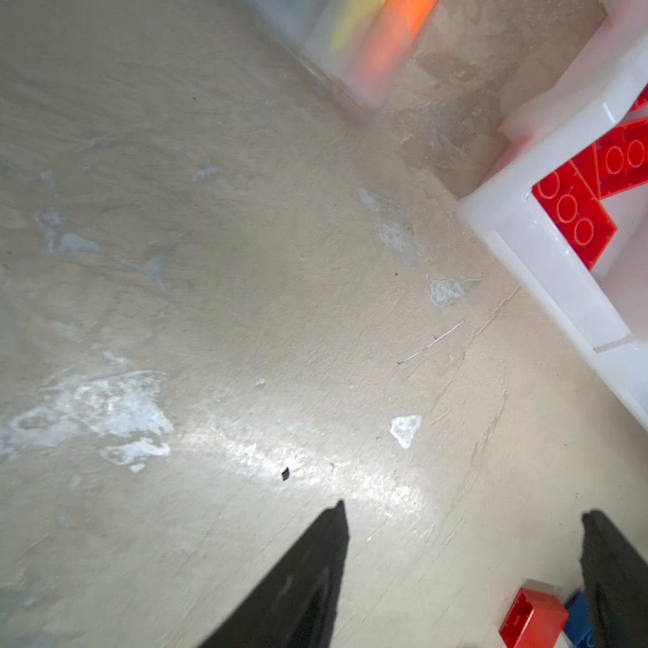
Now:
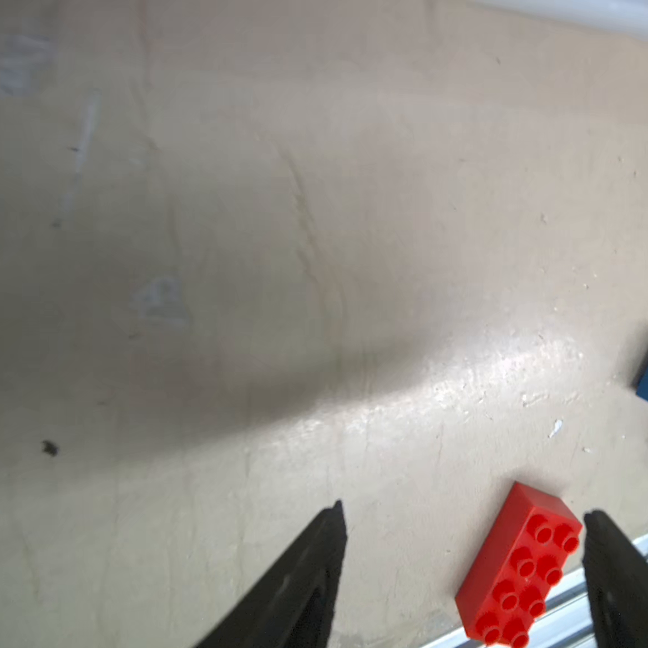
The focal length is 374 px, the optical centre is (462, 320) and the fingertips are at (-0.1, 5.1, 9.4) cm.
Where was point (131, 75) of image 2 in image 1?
[480, 324]
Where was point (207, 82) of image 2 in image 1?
[502, 346]
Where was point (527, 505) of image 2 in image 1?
out of view
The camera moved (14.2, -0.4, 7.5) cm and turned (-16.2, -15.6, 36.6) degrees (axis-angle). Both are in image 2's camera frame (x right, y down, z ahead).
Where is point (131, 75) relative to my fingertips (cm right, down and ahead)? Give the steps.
Match in image 1: (480, 324)
Lens distortion: small
Without the rotation = (480, 324) rotated by (16.2, 15.6, -36.6) degrees = (546, 173)
Disparity in x = 546 - 131 = 415 px
Pixels from centre = 546 - 462 = 84 px
Depth = (focal length · move right - pixels from centre · move ahead) / disparity = (374 · 14.2 - 84 · 7.5) / 415 = (5310.8 - 630) / 415 = 4680.8 / 415 = 11.3 cm
Right of the camera ≈ -10.0 cm
Down from the camera ≈ -7.0 cm
Offset = (right, down, depth) - fingertips = (-10.0, -7.0, 11.3) - (-0.1, 5.1, 9.4) = (-9.9, -12.1, 1.9) cm
Is that point where the fingertips would close? no
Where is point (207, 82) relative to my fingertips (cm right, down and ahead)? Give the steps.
Match in image 1: (502, 346)
Lens distortion: small
Without the rotation = (502, 346) rotated by (16.2, 15.6, -36.6) degrees = (581, 177)
Disparity in x = 581 - 207 = 374 px
Pixels from centre = 581 - 462 = 119 px
Depth = (focal length · move right - pixels from centre · move ahead) / disparity = (374 · 14.2 - 119 · 7.5) / 374 = (5310.8 - 892.5) / 374 = 4418.3 / 374 = 11.8 cm
Right of the camera ≈ -8.0 cm
Down from the camera ≈ -7.0 cm
Offset = (right, down, depth) - fingertips = (-8.0, -7.0, 11.8) - (-0.1, 5.1, 9.4) = (-7.9, -12.1, 2.4) cm
Is that point where the fingertips would close? no
